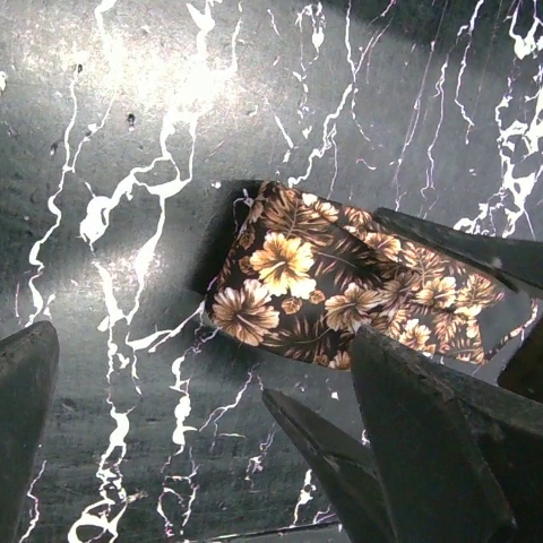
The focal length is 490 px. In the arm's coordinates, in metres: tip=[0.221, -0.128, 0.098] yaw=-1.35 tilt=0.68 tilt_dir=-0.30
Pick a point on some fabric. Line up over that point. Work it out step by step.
Fabric: pixel (320, 277)
Where the gripper would land: (135, 264)
Gap right in the picture ≈ 0.066 m
Gap up in the picture ≈ -0.001 m
Picture right, in the arm's axes = (cos(yaw), sin(yaw)) = (cos(-1.35), sin(-1.35)) = (0.219, -0.976)
Picture up, in the arm's axes = (-sin(yaw), cos(yaw)) = (0.976, 0.219)
Move = gap right × picture right + gap up × picture up = 0.066 × (0.219, -0.976) + (-0.001) × (0.976, 0.219) = (0.013, -0.065) m
Target = tip + move = (0.221, -0.128) + (0.013, -0.065) = (0.234, -0.193) m
Length of the move = √(0.013² + (-0.065)²) = 0.066 m
Lined up before moving (within 0.02 m)? 0.066 ≥ 0.02, so no
